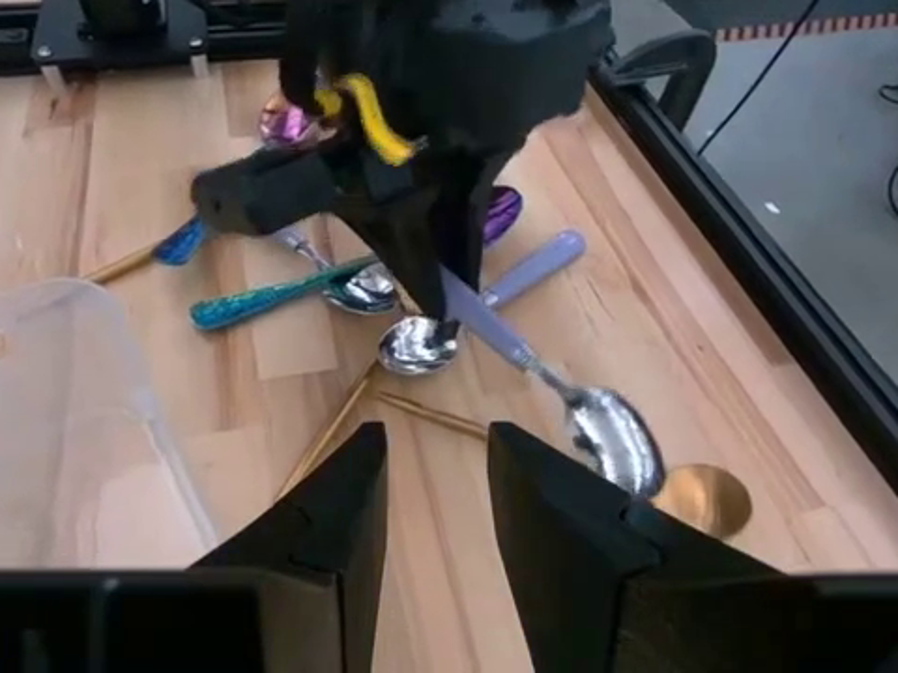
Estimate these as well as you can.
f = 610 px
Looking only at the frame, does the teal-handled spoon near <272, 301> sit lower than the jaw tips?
No.
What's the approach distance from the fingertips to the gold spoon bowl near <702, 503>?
14.0cm more.
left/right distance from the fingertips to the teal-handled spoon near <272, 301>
7.4cm left, approximately.
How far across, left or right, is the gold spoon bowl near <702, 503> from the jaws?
13.5cm right, more or less.
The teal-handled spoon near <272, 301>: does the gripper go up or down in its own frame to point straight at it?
Shift down.
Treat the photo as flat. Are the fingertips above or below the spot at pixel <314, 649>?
In the photo, the fingertips are above the spot at pixel <314, 649>.
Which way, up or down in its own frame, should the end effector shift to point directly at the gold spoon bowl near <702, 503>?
Move down.
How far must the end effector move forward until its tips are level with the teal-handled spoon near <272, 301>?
Roughly 22.7cm ahead of the tips.
